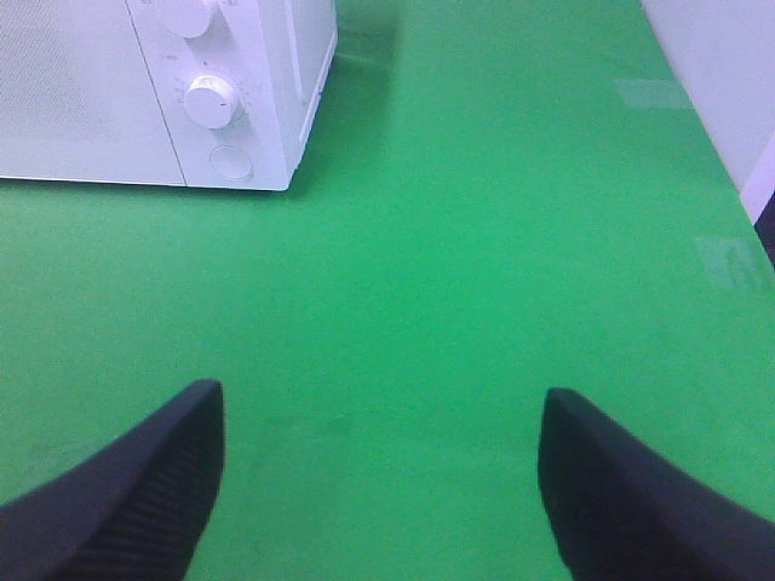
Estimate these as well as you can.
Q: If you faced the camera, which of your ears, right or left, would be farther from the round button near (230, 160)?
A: Left
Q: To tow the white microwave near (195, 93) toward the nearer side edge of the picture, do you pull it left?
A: Yes
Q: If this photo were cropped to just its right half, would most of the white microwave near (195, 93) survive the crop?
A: No
